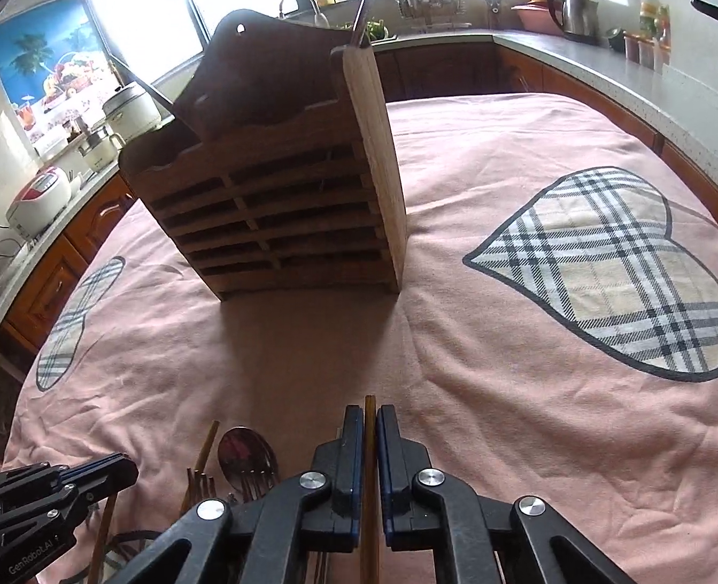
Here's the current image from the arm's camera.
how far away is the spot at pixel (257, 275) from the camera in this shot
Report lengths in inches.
About 8.4 in from the camera.
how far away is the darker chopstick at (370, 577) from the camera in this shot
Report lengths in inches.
About 3.2 in from the camera.
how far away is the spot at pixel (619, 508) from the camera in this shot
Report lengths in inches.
About 3.2 in from the camera.
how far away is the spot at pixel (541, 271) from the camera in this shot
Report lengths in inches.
About 7.0 in from the camera.
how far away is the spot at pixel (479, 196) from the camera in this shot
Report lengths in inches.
About 9.6 in from the camera.
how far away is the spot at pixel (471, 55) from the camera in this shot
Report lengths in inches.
About 35.8 in from the camera.
